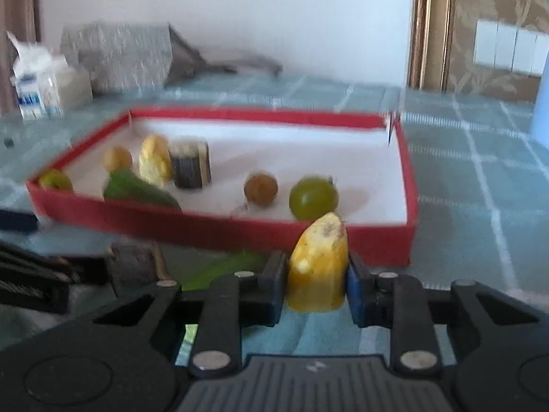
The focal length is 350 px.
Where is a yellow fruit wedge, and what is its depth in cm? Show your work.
Pixel: (319, 256)
Edge pixels: (313, 311), (323, 216)
Span in pixels = √((323 - 313)² + (311 - 216)²) = 96 px
Actual span ≈ 3.6 cm
Distance = focal length · actual span / span in pixels = 350 · 3.6 / 96 = 13.1 cm
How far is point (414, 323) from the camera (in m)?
0.070
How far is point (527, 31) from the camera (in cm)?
58.6
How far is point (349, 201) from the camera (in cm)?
28.3
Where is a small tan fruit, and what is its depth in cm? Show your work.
Pixel: (260, 187)
Edge pixels: (244, 184), (276, 193)
Span in pixels = √((276 - 244)² + (193 - 184)²) = 33 px
Actual span ≈ 2.6 cm
Distance = focal length · actual span / span in pixels = 350 · 2.6 / 33 = 27.6 cm
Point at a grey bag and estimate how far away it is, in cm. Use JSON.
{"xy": [124, 57], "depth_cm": 56.7}
